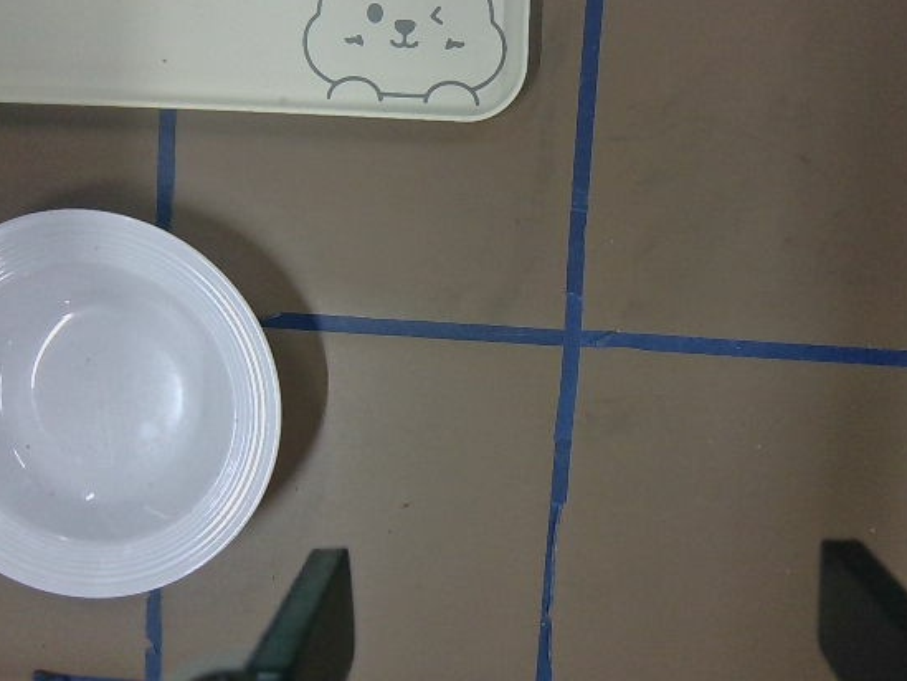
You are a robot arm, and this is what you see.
**For the white round plate located at x=106, y=450, what's the left/right correction for the gripper?
(A) right 26.3 cm
(B) left 26.3 cm**
(B) left 26.3 cm

**how far in front of the tool tip is the white round plate located at x=106, y=450, along the approach
(A) 18.5 cm
(B) 29.3 cm**
(B) 29.3 cm

